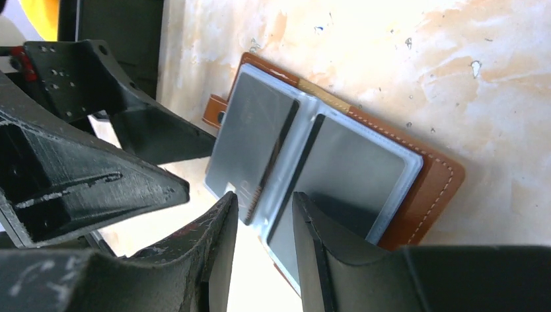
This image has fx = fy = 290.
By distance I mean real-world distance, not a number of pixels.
Between the spot at pixel column 454, row 123 and the spot at pixel column 250, row 64, the distance is 123 mm.
In camera coordinates, the spot at pixel column 96, row 211 has a depth of 151 mm.
Measured from the camera, the spot at pixel column 493, row 160 is 105 mm away.
From where the picture was taken, the spot at pixel column 454, row 123 is about 115 mm away.
